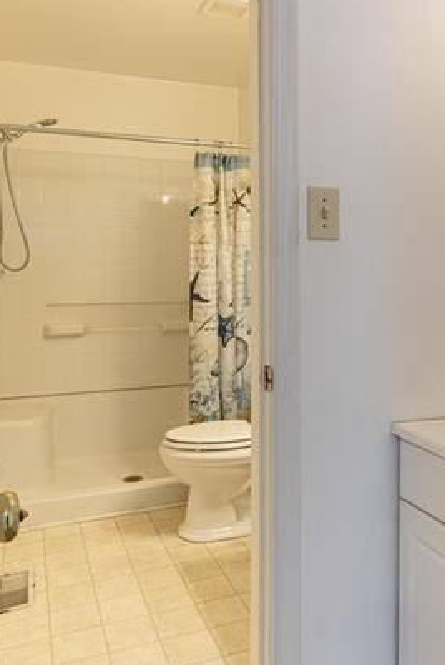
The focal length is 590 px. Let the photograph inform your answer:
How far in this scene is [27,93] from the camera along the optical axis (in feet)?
10.9

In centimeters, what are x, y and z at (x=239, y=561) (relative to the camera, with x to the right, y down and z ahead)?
(8, 93, 251)

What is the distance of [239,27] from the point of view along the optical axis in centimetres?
277

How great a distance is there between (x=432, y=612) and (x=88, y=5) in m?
2.69

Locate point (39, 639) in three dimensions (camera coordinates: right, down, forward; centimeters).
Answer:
(-58, 98, 206)

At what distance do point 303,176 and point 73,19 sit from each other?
2.05 metres

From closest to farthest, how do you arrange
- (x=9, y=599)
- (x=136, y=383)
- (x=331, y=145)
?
(x=331, y=145) < (x=9, y=599) < (x=136, y=383)

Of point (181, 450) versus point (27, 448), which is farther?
point (27, 448)

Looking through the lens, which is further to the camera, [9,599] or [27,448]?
[27,448]

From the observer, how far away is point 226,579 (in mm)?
2376

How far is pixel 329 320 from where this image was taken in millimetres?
1350

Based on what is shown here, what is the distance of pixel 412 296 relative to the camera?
142cm

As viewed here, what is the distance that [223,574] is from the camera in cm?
241

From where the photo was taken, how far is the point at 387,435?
143 centimetres

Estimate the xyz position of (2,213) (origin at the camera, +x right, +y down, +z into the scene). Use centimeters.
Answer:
(-119, -66, 331)

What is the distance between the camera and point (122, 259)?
3569 mm

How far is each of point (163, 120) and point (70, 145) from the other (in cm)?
58

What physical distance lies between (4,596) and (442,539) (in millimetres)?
1718

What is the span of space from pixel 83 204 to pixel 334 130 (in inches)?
95.4

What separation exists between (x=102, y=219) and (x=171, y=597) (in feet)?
6.97

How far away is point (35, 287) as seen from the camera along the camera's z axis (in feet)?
11.3

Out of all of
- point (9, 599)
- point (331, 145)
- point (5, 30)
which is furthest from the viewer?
point (5, 30)

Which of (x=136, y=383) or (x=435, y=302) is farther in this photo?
(x=136, y=383)
